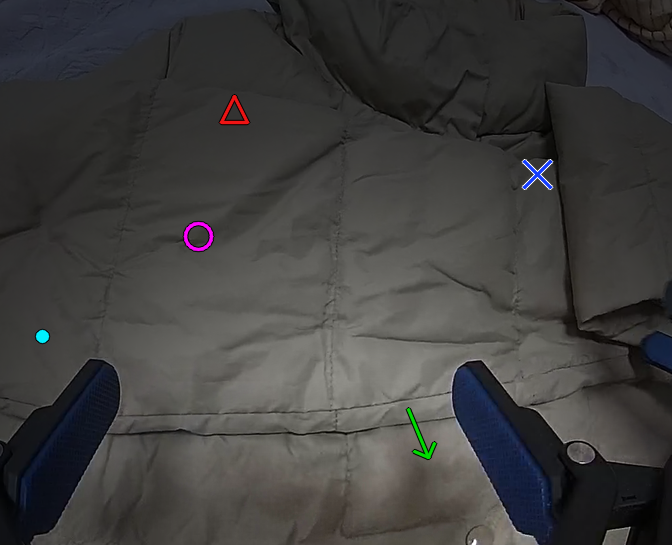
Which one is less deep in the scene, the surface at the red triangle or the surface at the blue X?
surface at the red triangle

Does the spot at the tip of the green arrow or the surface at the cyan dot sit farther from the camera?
spot at the tip of the green arrow

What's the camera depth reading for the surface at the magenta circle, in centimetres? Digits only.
17.2

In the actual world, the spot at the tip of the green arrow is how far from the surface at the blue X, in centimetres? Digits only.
16.8

